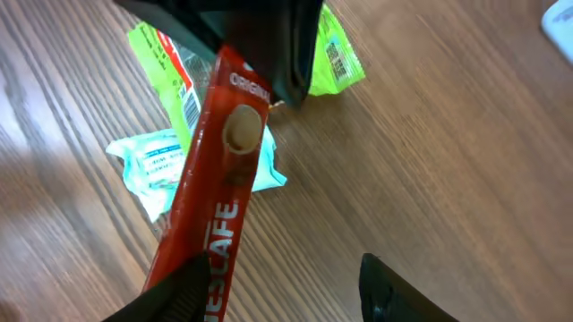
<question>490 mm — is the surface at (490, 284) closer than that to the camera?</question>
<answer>Yes</answer>
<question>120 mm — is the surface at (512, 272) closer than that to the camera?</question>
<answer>No</answer>
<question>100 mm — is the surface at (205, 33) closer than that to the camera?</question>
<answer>Yes</answer>
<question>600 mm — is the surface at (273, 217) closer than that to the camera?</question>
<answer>Yes</answer>
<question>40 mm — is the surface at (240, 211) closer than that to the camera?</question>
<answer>No</answer>
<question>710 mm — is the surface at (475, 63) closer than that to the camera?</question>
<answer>Yes</answer>
